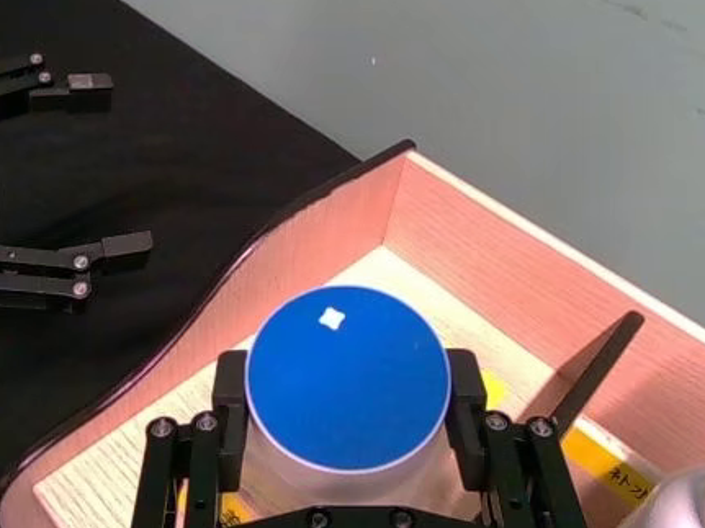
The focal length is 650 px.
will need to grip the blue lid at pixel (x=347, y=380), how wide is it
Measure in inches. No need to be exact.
2
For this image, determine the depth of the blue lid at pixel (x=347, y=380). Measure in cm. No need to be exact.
15
